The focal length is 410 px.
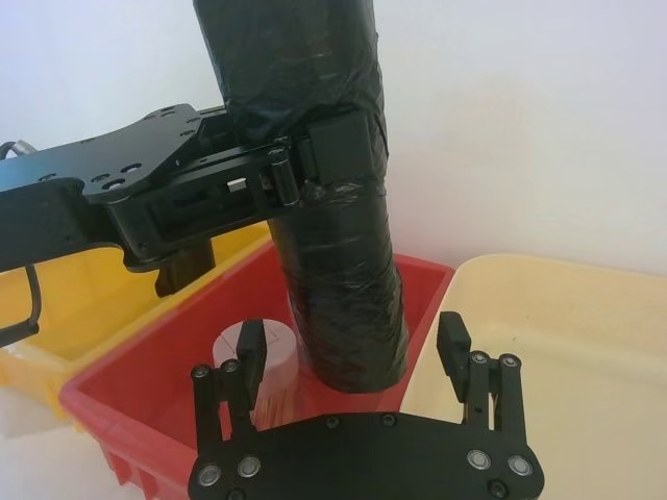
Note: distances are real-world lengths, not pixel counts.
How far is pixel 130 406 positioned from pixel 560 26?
0.38 metres

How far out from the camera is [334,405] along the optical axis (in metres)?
0.30

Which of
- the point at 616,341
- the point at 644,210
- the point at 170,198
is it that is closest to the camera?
the point at 170,198

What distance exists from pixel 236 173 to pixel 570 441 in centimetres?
28.3

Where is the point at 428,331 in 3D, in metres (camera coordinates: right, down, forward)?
(0.060, 0.052, 0.262)

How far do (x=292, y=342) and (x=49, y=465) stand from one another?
0.614 feet

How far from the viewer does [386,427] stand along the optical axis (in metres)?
0.11

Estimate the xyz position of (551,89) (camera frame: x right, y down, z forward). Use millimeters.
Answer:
(154, -115, 290)

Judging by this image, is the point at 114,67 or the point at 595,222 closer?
the point at 595,222

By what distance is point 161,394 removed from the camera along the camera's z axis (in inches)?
11.40

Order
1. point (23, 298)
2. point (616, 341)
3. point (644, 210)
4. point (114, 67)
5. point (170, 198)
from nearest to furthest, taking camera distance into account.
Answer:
point (170, 198) < point (644, 210) < point (616, 341) < point (23, 298) < point (114, 67)

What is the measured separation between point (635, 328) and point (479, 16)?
0.862 ft

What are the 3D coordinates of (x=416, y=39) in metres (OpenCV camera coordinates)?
(0.063, -0.165, 0.317)

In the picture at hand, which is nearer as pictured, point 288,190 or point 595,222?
point 288,190

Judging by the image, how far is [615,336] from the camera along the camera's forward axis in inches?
12.65

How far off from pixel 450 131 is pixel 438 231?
0.09 metres

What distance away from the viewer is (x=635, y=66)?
0.26m

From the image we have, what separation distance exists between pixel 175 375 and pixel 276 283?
133 millimetres

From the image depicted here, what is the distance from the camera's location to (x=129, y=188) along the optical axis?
103mm

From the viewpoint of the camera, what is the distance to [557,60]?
280mm

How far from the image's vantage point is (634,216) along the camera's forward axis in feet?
0.98

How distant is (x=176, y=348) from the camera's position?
297 mm
